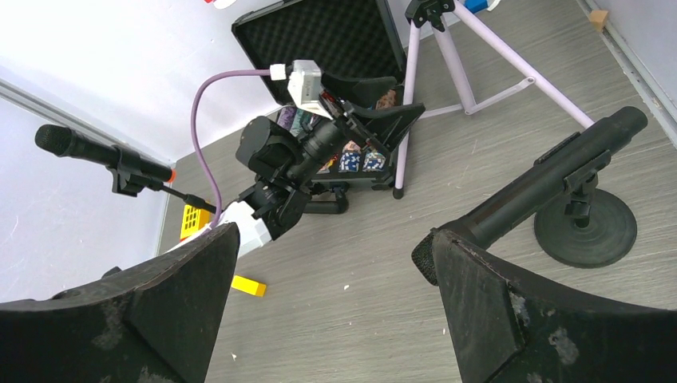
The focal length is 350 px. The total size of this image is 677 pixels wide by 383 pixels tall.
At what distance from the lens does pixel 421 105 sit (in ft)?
1.53

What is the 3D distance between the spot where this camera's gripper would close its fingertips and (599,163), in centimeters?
26.8

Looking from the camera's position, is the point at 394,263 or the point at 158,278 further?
the point at 394,263

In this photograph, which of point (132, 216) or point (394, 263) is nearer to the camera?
point (394, 263)

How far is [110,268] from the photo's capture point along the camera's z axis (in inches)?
36.19

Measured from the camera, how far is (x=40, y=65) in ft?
2.62

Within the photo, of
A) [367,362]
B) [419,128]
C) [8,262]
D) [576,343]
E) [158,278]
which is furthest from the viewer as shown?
[8,262]

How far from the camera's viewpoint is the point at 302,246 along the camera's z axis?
0.71 metres

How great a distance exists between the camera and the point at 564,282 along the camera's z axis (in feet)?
1.50

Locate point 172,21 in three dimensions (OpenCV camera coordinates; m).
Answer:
(-0.358, -0.365, 0.731)

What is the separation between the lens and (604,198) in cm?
46.0

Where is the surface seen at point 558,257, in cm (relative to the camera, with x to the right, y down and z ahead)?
(29.6, 8.8, 46.4)

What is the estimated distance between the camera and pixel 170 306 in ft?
0.30

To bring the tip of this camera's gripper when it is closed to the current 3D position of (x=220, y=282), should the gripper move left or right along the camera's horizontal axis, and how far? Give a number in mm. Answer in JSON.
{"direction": "left", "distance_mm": 42}

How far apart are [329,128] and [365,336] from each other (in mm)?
344

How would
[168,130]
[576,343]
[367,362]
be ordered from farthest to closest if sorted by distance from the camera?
[168,130] > [367,362] > [576,343]

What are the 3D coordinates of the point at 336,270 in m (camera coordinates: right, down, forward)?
(-0.007, 0.145, 0.646)

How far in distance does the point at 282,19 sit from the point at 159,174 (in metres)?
0.39

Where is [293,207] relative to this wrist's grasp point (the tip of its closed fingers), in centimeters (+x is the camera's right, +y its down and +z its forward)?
(-6.4, 0.5, 34.3)

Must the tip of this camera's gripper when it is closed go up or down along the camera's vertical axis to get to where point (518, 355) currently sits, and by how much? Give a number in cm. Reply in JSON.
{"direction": "down", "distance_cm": 2.0}

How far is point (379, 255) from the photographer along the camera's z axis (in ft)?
2.01

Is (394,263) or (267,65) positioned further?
(267,65)

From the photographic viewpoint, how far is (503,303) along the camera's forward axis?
0.277 ft

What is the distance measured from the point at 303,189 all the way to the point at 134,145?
79.4 centimetres

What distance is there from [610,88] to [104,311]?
67.8 centimetres

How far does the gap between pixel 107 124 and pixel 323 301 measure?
2.658 feet

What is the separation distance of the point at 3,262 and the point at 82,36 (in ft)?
1.69
